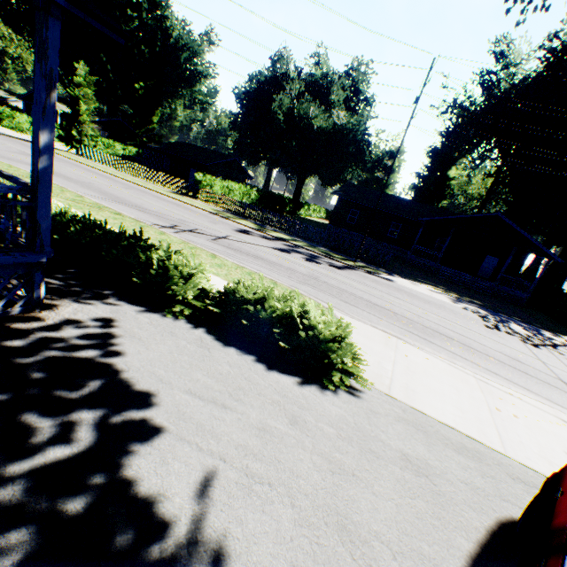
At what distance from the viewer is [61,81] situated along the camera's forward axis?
50062 mm

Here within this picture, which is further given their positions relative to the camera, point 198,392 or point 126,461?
point 198,392

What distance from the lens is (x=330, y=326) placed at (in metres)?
5.56

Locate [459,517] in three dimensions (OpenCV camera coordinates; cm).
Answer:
(223, 297, 359)

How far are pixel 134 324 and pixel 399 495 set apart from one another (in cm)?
504

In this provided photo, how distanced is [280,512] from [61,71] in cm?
6658

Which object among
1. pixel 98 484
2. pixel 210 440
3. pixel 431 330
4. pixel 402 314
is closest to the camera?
pixel 98 484

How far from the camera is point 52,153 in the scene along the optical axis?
4.23m

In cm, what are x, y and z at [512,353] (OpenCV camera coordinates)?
(879, 267, 1088)

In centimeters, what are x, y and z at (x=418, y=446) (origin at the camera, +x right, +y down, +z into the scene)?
(218, 263, 457)

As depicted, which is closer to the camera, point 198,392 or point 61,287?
point 198,392

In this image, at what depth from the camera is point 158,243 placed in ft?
33.5

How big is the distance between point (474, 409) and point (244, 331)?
204 inches

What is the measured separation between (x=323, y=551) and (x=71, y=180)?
21.5 meters

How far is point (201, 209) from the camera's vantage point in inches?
859

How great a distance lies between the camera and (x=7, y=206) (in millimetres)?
4059

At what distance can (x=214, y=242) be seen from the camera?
1332 centimetres

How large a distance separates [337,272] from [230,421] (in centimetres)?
1197

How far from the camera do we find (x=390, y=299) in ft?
42.9

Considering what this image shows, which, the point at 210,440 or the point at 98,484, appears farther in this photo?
the point at 210,440

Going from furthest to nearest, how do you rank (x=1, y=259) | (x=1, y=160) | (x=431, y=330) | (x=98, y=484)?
(x=1, y=160) → (x=431, y=330) → (x=1, y=259) → (x=98, y=484)

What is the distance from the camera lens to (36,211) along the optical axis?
4.35 meters

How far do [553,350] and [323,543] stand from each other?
15.8 metres
